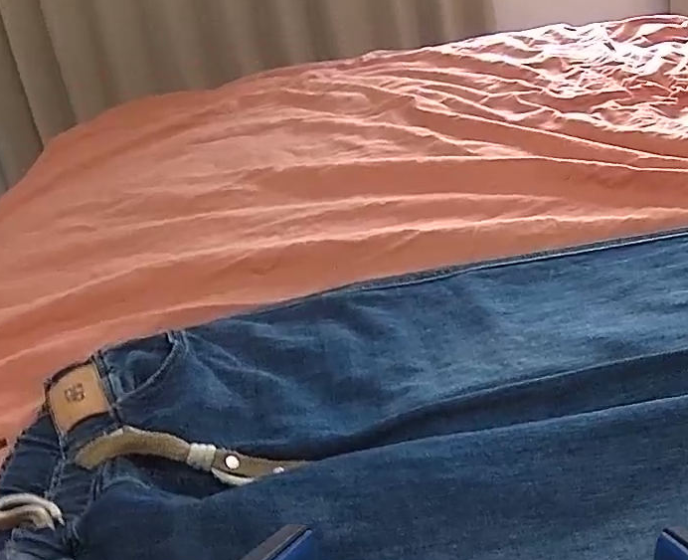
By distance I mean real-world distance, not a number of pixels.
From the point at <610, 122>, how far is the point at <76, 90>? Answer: A string stretched from the point at <610, 122> to the point at <76, 90> would measure 149 centimeters.
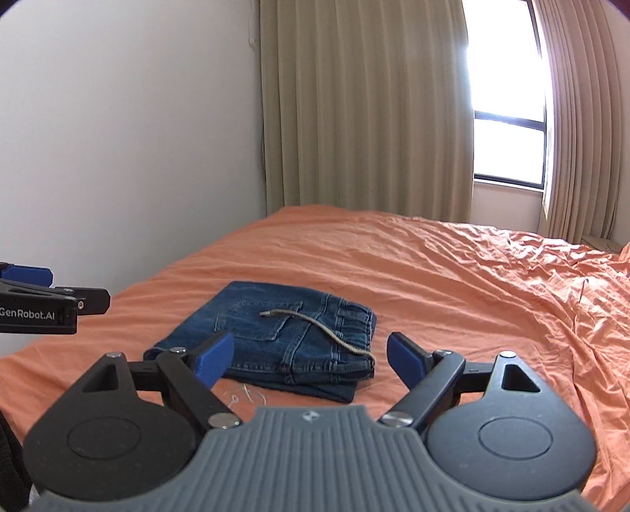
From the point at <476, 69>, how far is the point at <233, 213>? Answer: A string stretched from the point at <476, 69> to the point at <233, 213> would measure 190 centimeters.
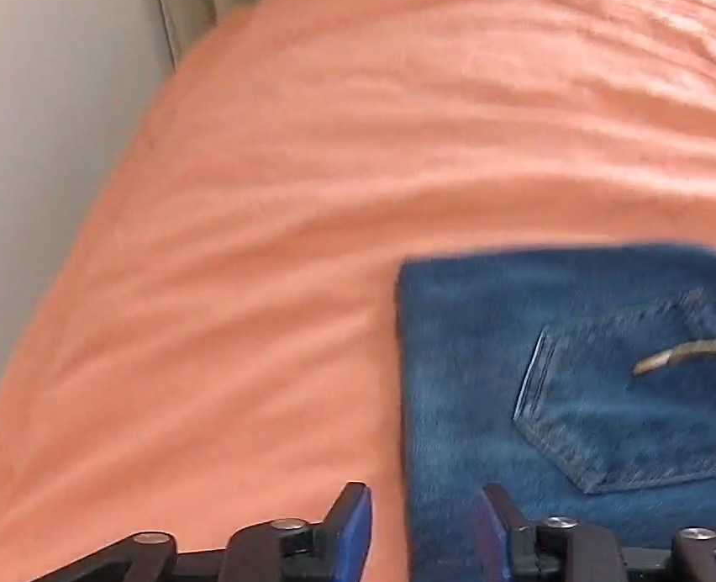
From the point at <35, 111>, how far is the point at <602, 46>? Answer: A string stretched from the point at <35, 111> to the point at <602, 46> would measure 97 centimeters.
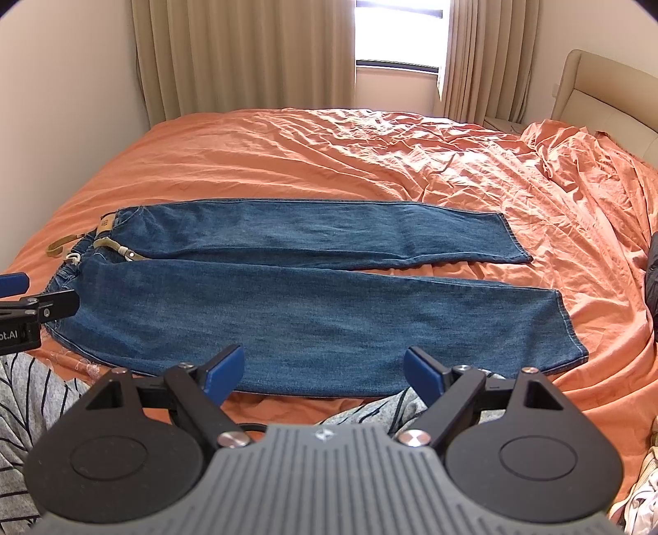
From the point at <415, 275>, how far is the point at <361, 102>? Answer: A string stretched from the point at <415, 275> to the point at <361, 102> would measure 169 centimeters.
